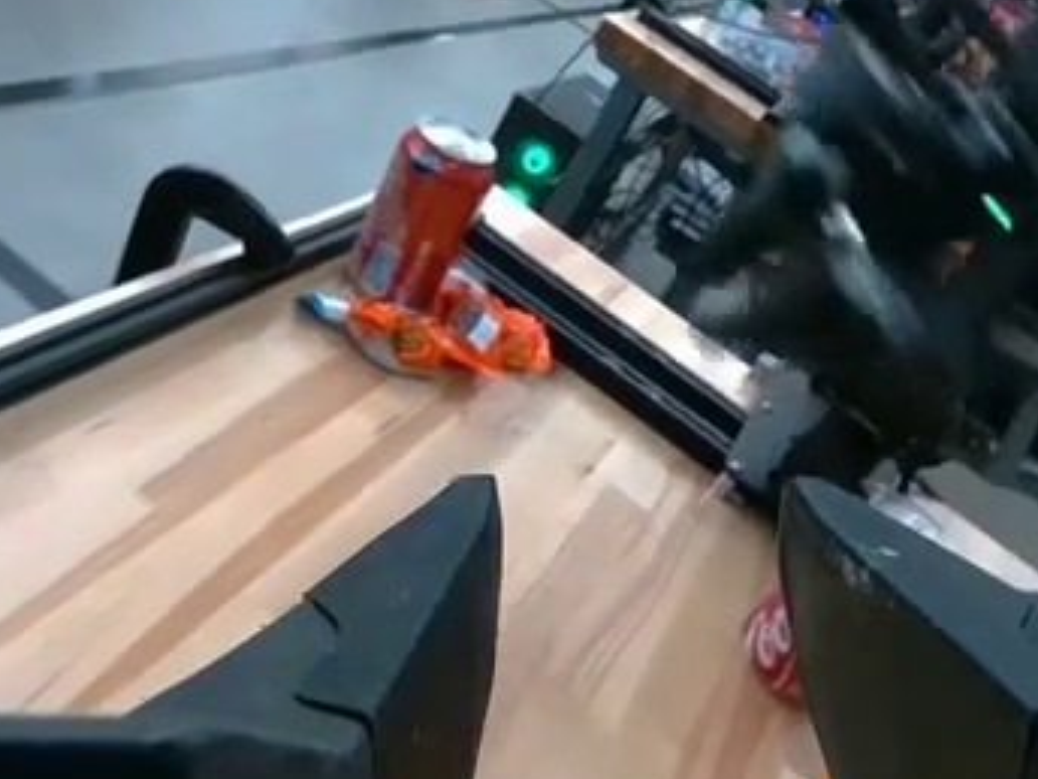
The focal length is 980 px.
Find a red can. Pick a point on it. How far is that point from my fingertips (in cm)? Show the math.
Where the fingertips would meet: pixel (652, 529), depth ≈ 11.0 cm
Red can: pixel (439, 182), depth ≈ 61.1 cm
Forward = object depth − fingertip depth = 61.1 − 11.0 = 50.1 cm
Right of the fingertips ≈ -8.6 cm
Down from the fingertips ≈ -12.9 cm
Total distance = √(forward² + right² + down²) = √(50.1² + (-8.6)² + (-12.9)²) = 52.4 cm
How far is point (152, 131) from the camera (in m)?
2.346
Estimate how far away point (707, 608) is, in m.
0.589
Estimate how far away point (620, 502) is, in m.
0.629
